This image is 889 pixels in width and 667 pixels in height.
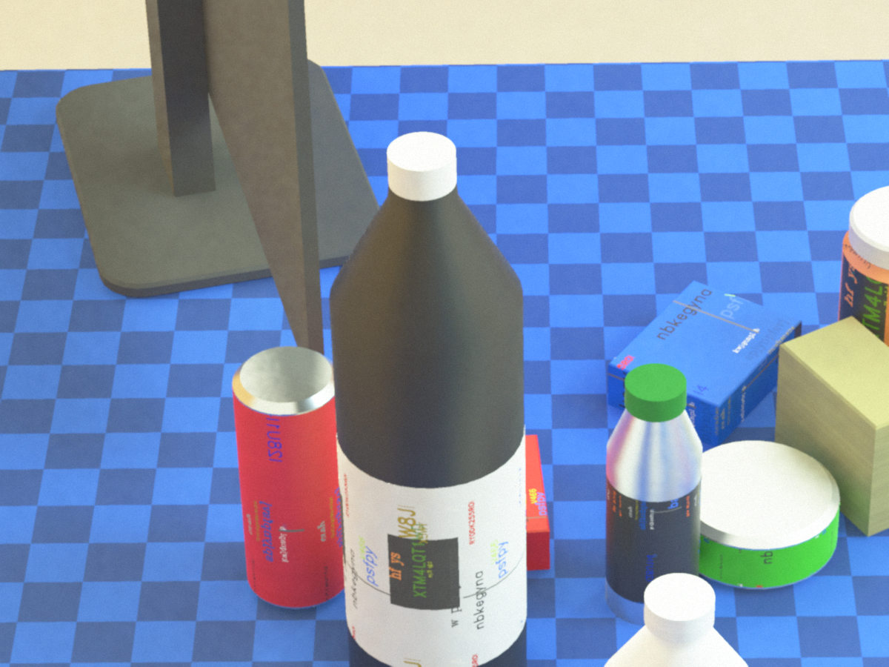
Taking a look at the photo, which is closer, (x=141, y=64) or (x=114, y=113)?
(x=114, y=113)

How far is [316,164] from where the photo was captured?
77.11 inches

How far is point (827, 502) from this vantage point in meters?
1.661

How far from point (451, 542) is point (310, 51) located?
2151 mm

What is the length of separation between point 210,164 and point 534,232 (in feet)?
0.641

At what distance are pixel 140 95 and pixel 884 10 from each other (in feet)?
5.854

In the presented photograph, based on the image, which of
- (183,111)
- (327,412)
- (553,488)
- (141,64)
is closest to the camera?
(327,412)

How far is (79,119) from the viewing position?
6.572 ft

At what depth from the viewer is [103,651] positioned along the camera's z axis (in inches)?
64.42

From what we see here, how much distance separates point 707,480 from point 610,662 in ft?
0.853

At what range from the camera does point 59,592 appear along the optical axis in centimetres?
167.3

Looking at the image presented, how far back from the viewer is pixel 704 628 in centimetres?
139.3

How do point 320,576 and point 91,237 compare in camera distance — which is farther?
point 91,237

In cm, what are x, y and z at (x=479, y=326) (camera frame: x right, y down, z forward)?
(1.6, -0.3, 144.9)

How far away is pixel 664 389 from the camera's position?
157.2cm

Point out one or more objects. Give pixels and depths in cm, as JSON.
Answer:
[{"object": "monitor", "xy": [185, 173], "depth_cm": 192.6}, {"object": "bottle", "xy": [430, 427], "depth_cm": 146.9}]

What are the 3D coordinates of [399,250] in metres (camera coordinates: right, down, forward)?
(-0.020, -0.036, 1.439)

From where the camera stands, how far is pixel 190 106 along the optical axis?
189.9cm
